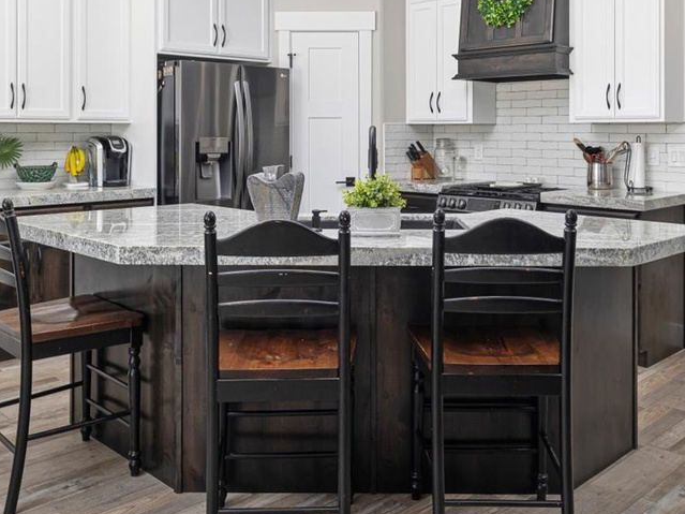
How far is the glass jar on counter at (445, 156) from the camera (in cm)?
581.8
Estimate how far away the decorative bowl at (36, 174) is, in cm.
452.3
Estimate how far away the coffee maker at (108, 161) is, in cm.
480.5
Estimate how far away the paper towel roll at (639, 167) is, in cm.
462.1
